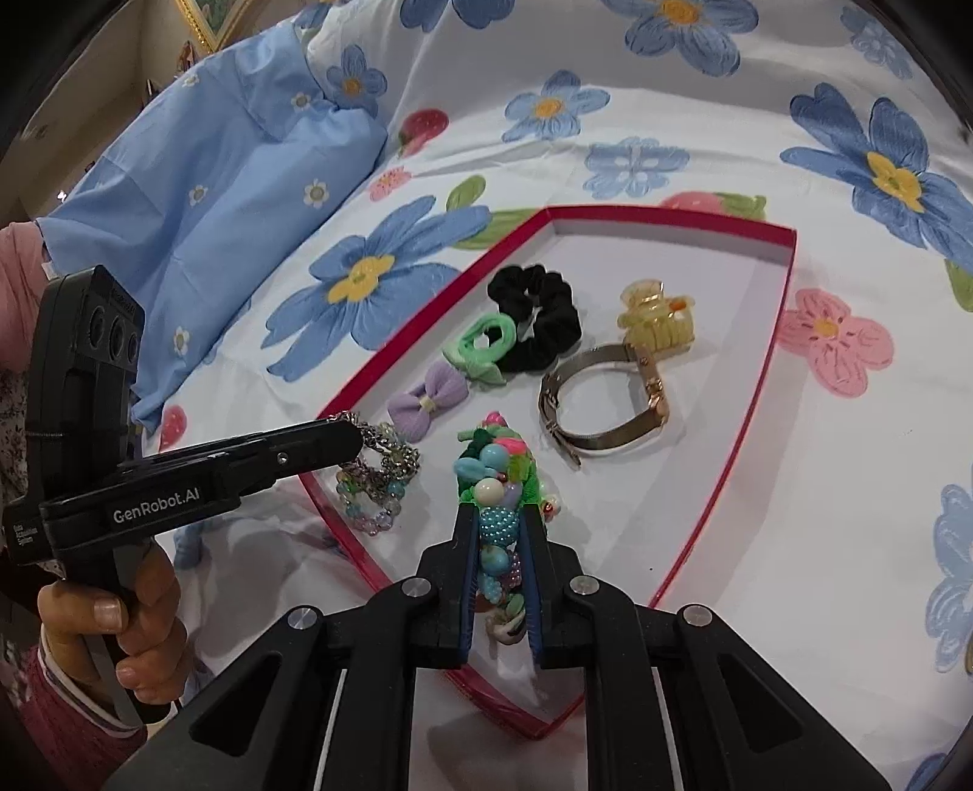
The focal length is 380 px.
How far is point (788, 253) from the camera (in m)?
0.170
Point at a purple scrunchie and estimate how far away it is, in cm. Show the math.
Location: (444, 388)
Edge pixels: (395, 428), (457, 370)
Span in pixels = sqrt((457 - 395)^2 + (428 - 370)^2) = 85 px
Physical span: about 5.0 cm
Depth = focal length * physical span / span in pixels = 380 * 5.0 / 85 = 22.4 cm
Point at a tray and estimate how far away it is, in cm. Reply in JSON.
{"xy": [640, 504], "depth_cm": 14.0}
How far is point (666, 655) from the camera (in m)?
0.062
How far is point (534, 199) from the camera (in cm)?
33.3
